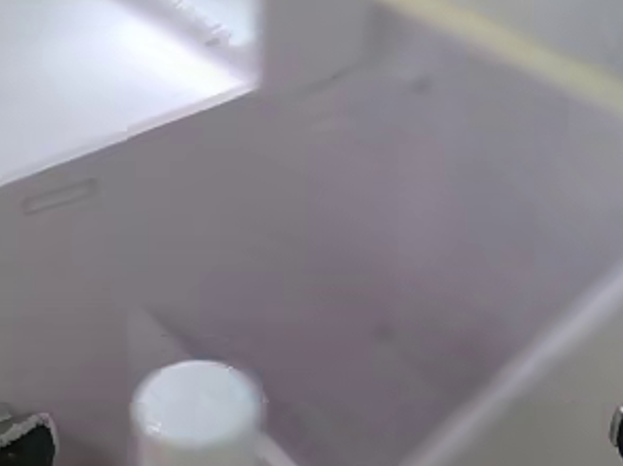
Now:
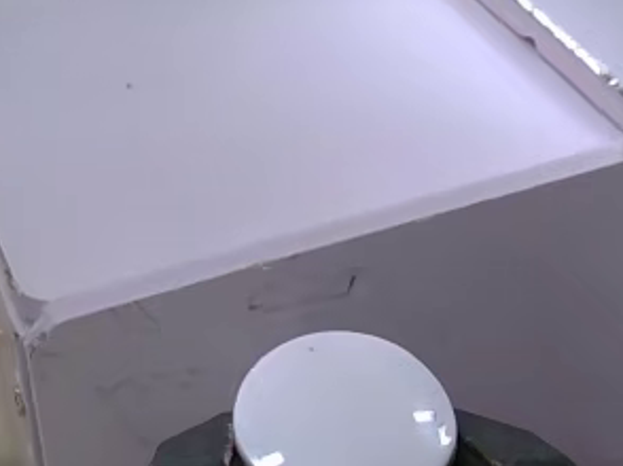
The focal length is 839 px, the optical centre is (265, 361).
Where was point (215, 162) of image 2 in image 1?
out of view
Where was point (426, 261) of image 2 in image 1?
[140, 170]
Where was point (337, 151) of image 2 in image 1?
[79, 119]
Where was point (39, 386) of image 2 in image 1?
out of view
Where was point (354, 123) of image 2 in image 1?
[90, 103]
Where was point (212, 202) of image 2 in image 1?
out of view
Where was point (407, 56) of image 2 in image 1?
[128, 62]
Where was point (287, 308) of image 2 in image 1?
[52, 207]
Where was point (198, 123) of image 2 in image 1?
out of view
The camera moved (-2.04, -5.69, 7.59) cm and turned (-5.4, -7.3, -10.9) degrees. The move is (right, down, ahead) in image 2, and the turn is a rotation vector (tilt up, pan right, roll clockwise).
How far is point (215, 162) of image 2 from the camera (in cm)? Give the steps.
In image 1: out of view, so can't triangulate
Depth: about 14.9 cm
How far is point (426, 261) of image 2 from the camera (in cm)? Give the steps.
In image 1: (140, 170)
Lens distortion: small
With the camera's turn undone = (140, 170) rotated by (5.4, 7.3, 10.9) degrees = (292, 76)
Shift in y = 76 - 261 = -185 px
Pixels from centre = 76 - 361 = -285 px
Depth = (focal length * move down - pixels from centre * move ahead) / shift = (839 * (-5.69) - (-285) * 7.59) / (-185) = (-4773.91 - (-2163.15)) / (-185) = -2610.76 / (-185) = 14.1 cm
